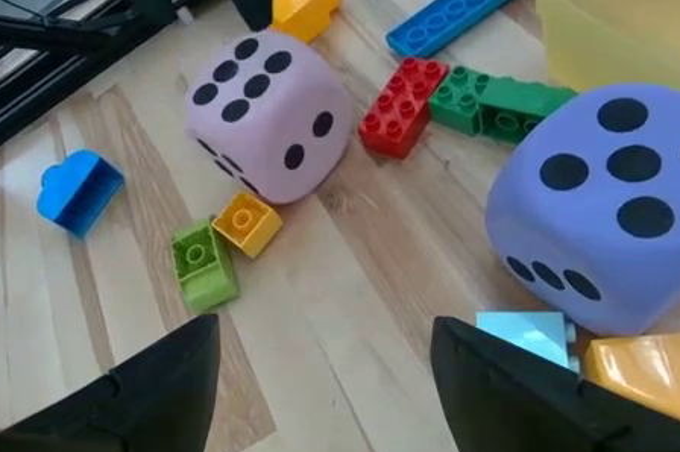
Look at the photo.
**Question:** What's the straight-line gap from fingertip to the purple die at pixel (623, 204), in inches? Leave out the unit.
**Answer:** 5.5

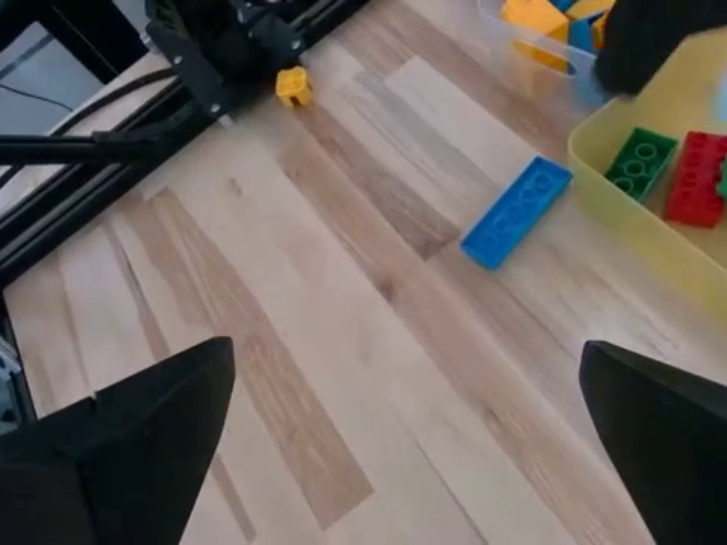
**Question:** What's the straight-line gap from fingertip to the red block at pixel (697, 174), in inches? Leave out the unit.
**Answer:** 12.8

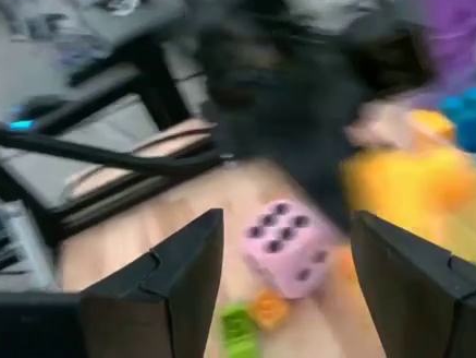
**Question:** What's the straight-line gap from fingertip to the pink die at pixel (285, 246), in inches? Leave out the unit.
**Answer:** 10.1

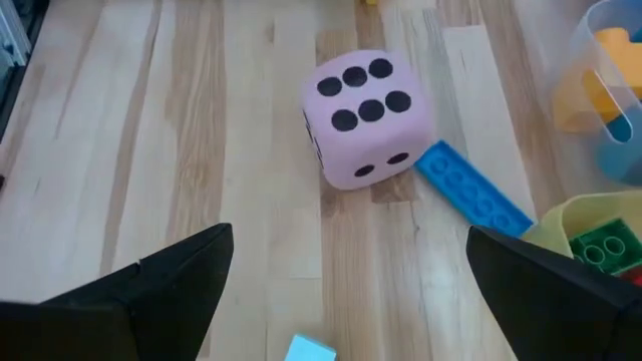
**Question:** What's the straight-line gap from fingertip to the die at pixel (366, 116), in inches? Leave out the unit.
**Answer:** 4.9

